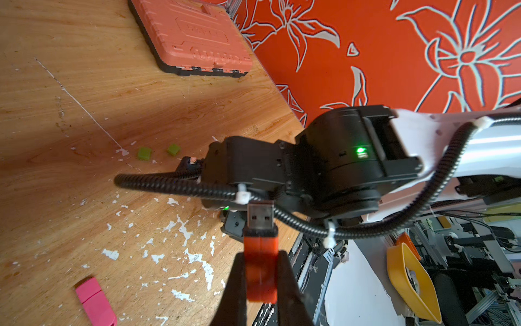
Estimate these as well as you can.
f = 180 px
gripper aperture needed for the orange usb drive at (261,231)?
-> 0.6 inches.
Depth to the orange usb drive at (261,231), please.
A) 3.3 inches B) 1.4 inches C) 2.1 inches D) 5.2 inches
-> A
